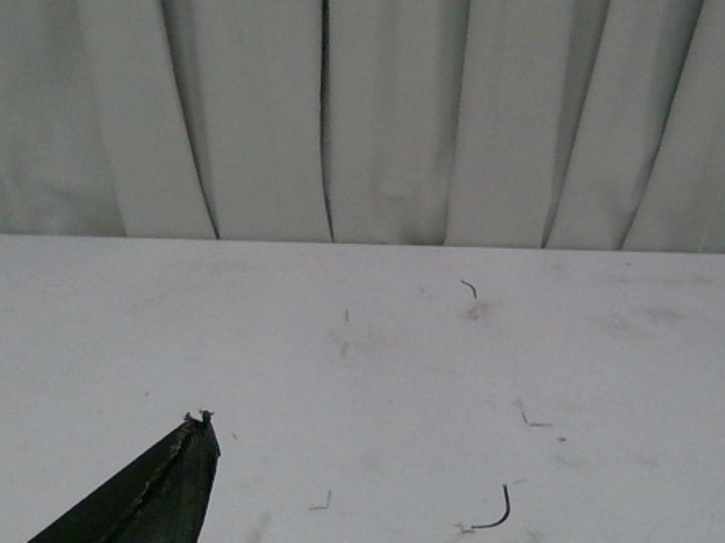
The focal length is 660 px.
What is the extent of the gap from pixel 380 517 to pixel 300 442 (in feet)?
0.279

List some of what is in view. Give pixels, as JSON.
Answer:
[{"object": "wire", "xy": [508, 507]}]

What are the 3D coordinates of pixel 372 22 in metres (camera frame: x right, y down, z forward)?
(0.009, -0.213, 0.563)

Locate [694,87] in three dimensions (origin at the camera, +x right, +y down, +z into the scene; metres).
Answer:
(0.297, -0.165, 0.563)

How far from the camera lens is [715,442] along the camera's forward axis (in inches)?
17.45

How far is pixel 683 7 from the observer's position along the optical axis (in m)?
0.546

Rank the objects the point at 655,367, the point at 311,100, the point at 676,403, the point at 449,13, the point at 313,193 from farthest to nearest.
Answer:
the point at 313,193
the point at 311,100
the point at 449,13
the point at 655,367
the point at 676,403

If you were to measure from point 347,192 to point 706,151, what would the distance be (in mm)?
349

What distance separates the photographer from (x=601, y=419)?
0.467 meters

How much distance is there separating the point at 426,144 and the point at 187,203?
0.249 meters

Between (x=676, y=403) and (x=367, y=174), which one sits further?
(x=367, y=174)

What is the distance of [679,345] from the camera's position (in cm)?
54.5

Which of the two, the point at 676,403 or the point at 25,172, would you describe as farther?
the point at 25,172

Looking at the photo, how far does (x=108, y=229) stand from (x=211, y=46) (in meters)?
0.242

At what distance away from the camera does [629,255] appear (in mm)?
686

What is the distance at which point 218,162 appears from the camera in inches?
25.64

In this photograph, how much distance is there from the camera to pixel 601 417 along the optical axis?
46.9 centimetres

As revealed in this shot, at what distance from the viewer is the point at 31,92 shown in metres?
0.625
